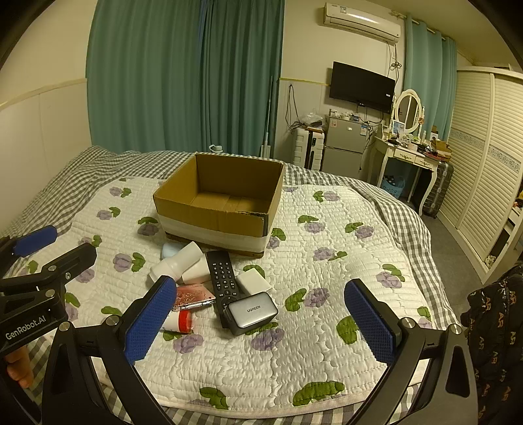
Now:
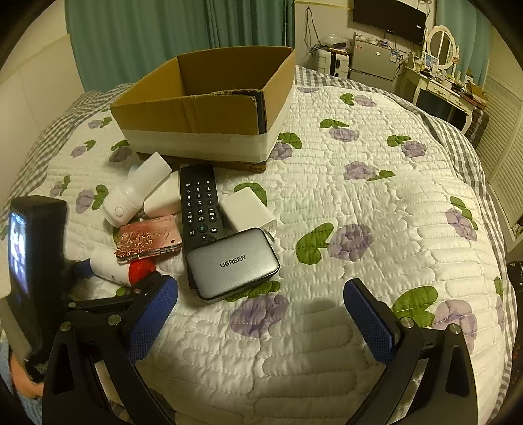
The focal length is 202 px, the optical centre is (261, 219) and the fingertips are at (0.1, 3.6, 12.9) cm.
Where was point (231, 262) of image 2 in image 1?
[253, 309]
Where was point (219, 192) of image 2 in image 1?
[234, 270]
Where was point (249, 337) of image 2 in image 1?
[265, 351]
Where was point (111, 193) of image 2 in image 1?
[157, 264]
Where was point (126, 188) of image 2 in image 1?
[172, 263]
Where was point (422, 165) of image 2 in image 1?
[368, 243]
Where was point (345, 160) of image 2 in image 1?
[314, 247]
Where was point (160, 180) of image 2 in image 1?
[196, 261]
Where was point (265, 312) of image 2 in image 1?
[271, 337]
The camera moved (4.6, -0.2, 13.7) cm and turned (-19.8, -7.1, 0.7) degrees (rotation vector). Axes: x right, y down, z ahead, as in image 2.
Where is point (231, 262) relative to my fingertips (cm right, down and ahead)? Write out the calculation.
Match in image 1: (253, 309)
Lens distortion: small
With the camera's turn undone = (253, 309) rotated by (19.8, 7.1, -0.7) degrees = (279, 234)
Shift in x = 279 - 231 = 48 px
Pixels from centre = 279 - 261 = 18 px
Depth = (focal length · move right - pixels from centre · move ahead) / shift = (202 · 4.6 - 18 · 13.7) / 48 = (929.2 - 246.6) / 48 = 682.6 / 48 = 14.2 cm
Right of the camera = (x - centre x) · depth / focal length = (231 - 261) · 14.2 / 202 = -2.1 cm
Down from the camera = (y - centre y) · depth / focal length = (262 - 219) · 14.2 / 202 = 3.0 cm
From the fingertips = (right, down, depth) - fingertips = (-2.1, 3.0, 14.2) - (0.1, 3.6, 12.9) = (-2.2, -0.6, 1.3) cm
Is that point where the fingertips would close? maybe
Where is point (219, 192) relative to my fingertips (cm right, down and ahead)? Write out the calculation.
Match in image 1: (234, 270)
Lens distortion: small
With the camera's turn undone = (234, 270) rotated by (19.8, 7.1, -0.7) degrees = (260, 199)
Shift in x = 260 - 219 = 41 px
Pixels from centre = 260 - 261 = -1 px
Depth = (focal length · move right - pixels from centre · move ahead) / shift = (202 · 4.6 - (-1) · 13.7) / 41 = (929.2 - (-13.7)) / 41 = 942.9 / 41 = 23.0 cm
Right of the camera ≈ -4.9 cm
Down from the camera ≈ -3.2 cm
From the fingertips = (right, down, depth) - fingertips = (-4.9, -3.2, 23.0) - (0.1, 3.6, 12.9) = (-5.0, -6.8, 10.1) cm
Is that point where the fingertips would close? no
